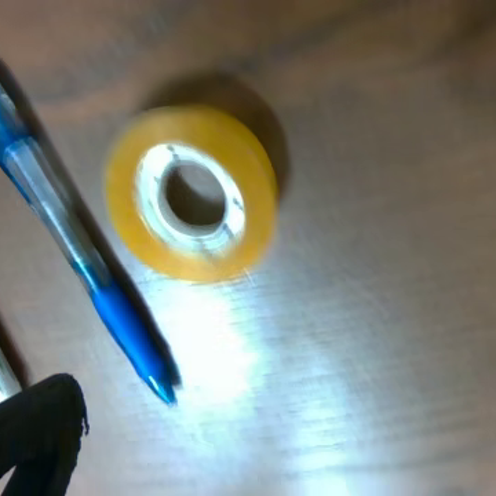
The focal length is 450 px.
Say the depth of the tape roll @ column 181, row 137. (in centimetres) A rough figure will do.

Somewhere near 13 cm.

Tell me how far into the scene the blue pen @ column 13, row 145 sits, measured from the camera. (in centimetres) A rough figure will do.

Depth: 14 cm.

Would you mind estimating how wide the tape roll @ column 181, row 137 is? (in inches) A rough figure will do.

I'd put it at 2 in.

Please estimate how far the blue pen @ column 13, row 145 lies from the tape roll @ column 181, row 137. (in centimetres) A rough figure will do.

Roughly 6 cm in a straight line.

